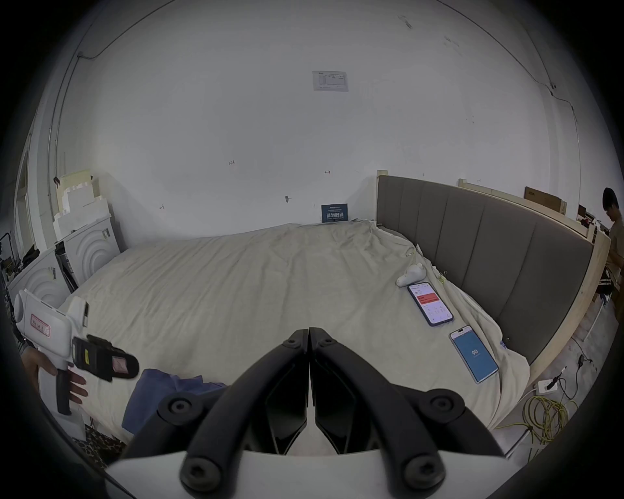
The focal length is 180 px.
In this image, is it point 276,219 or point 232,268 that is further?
point 276,219

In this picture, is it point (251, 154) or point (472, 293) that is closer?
point (472, 293)

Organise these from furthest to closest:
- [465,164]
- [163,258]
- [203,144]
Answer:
[465,164], [203,144], [163,258]

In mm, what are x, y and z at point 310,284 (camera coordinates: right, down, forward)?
(-5, 111, 581)

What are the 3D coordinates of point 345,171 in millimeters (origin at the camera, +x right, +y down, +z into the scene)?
(216, -514, 1120)

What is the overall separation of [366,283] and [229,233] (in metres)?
1.02

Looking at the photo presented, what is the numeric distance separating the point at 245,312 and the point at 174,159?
1.22 m

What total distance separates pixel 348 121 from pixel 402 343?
1209 millimetres

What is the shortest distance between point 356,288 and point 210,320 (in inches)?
17.09

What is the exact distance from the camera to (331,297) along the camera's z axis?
20.43 inches

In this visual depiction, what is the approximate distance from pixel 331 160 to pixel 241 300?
0.97 m

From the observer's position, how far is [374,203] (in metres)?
1.22

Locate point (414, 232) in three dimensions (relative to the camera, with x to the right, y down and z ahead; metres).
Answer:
(0.431, -0.075, 0.706)

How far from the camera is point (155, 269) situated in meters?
0.71

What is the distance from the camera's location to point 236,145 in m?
0.99

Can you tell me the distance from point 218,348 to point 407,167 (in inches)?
56.61

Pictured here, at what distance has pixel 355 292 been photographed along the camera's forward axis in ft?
1.72

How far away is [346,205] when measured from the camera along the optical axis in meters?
1.22

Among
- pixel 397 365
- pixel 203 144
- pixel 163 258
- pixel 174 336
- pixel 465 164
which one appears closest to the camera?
pixel 397 365

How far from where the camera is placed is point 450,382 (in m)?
0.23

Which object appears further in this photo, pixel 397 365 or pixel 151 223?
pixel 151 223

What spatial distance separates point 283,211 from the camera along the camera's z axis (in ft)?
3.92

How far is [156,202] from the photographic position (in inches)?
41.58
